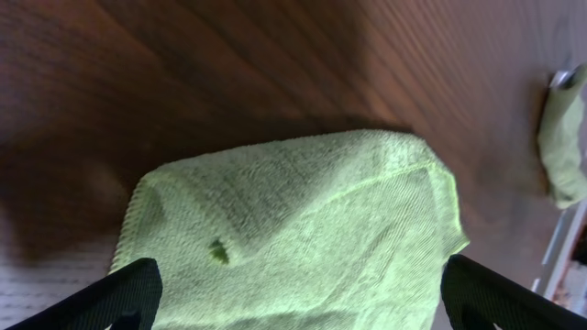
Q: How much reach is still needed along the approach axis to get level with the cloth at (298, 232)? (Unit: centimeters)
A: 5.6
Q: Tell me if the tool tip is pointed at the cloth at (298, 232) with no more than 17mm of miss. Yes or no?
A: no
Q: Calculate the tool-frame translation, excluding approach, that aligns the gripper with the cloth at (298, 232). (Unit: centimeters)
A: 0.2 to the right, 3.0 down
